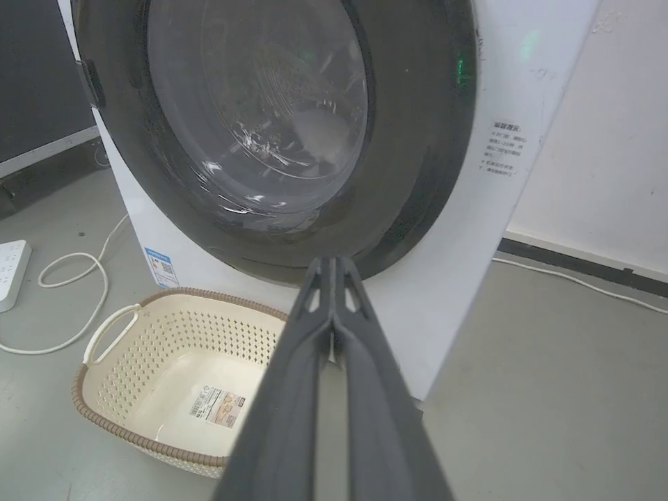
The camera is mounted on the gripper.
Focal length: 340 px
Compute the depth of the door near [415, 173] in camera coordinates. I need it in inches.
11.9

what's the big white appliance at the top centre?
It's a front-loading washing machine.

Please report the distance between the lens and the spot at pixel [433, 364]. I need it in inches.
20.3

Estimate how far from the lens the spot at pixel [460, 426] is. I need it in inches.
23.2

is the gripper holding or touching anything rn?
nothing, it's empty

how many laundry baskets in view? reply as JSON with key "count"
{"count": 1}

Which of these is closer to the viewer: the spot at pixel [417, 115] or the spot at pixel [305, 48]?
spot at pixel [417, 115]

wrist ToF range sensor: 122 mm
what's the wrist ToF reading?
122 mm

